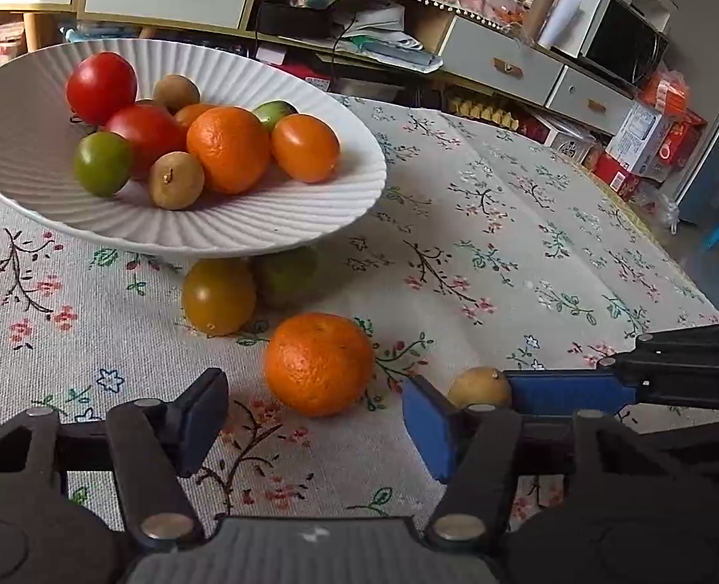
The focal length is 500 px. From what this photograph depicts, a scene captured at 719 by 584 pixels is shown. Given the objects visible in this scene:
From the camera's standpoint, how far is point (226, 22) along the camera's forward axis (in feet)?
3.17

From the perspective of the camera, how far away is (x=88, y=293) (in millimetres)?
166

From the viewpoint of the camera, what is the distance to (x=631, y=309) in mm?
304

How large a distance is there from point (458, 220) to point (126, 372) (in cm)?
22.8

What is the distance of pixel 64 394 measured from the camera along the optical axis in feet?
0.45

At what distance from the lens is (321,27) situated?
41.26 inches

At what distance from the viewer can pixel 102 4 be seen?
81.8cm

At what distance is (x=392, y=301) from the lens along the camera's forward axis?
0.23m

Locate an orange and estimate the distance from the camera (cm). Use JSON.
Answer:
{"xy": [318, 364], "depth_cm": 15.2}

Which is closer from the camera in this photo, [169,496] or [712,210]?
[169,496]

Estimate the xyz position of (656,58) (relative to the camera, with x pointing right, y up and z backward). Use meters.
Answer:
(1.142, 0.849, -1.462)

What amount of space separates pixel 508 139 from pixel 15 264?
466 millimetres

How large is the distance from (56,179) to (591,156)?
192.9 cm

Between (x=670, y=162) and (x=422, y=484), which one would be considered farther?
(x=670, y=162)

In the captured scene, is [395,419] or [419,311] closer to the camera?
[395,419]

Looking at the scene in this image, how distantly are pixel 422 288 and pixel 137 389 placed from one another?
141 millimetres

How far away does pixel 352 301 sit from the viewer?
217 mm

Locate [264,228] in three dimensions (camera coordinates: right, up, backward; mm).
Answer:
(-36, 25, -188)
